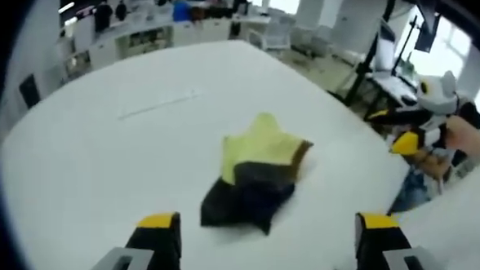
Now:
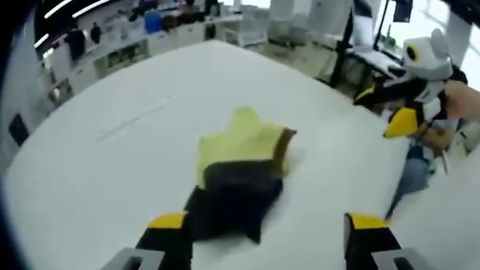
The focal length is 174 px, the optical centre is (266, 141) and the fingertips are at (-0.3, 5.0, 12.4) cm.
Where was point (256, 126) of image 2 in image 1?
[277, 134]
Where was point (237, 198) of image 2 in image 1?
[258, 194]
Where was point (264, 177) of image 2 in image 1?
[281, 180]
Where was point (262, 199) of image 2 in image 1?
[275, 198]
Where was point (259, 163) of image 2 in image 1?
[278, 167]
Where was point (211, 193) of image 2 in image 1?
[239, 187]
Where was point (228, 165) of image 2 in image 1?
[253, 164]
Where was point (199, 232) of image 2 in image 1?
[216, 219]
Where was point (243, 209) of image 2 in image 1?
[260, 203]
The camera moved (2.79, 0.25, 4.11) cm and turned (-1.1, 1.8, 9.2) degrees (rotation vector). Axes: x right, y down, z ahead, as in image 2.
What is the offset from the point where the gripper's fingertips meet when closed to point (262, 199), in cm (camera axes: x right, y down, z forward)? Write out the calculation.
Match in image 1: (275, 198)
Lens distortion: too large to triangulate
Depth ≈ 23.5 cm
Right of the camera ≈ -0.6 cm
Down from the camera ≈ 8.1 cm
From the fingertips = (right, down, depth) − fingertips = (-0.6, 8.1, 23.5) − (-0.3, 5.0, 12.4) = (-0.3, 3.1, 11.1) cm
Would the fingertips close on that exact spot? no
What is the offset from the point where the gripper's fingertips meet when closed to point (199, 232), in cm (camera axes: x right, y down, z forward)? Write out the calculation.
Match in image 1: (216, 219)
Lens distortion: too large to triangulate
Depth ≈ 20.3 cm
Right of the camera ≈ -9.3 cm
Down from the camera ≈ 12.6 cm
From the fingertips = (right, down, depth) − fingertips = (-9.3, 12.6, 20.3) − (-0.3, 5.0, 12.4) = (-9.0, 7.6, 7.9) cm
Would the fingertips close on that exact spot? no
